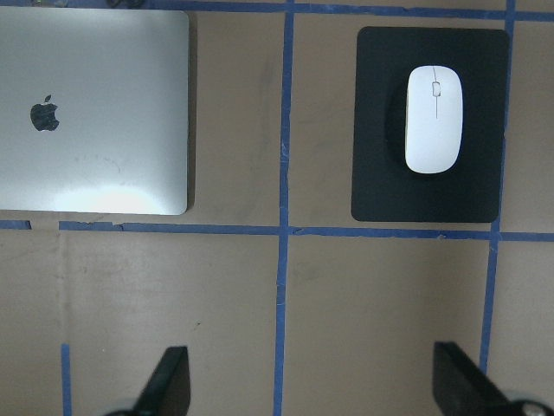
Less than 60cm between the lens and the notebook at (104, 156)? Not visible? Then just say 'not visible'.

Yes

Estimate the true distance between point (160, 87) and point (244, 214). Round it.

16cm

At which pixel can you see the mouse, and how far away, in cm? Not visible? Then just say 'not visible'.

(433, 119), 41cm

What's the depth to point (84, 120)? Round it.

43cm

